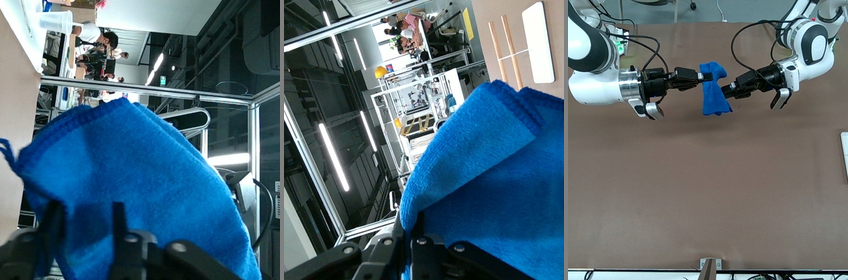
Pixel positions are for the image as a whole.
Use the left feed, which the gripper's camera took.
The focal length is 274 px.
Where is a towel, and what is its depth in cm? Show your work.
Location: (143, 171)
Edge pixels: (60, 267), (189, 143)
Span in the image = √((189 − 60)² + (267 − 143)²) = 179 px
Real span ≈ 11.2 cm
Distance from the camera = focal length × real span / span in the image = 274 × 11.2 / 179 = 17.1 cm
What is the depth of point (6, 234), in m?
1.15
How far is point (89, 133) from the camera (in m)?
0.16
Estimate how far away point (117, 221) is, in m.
0.14
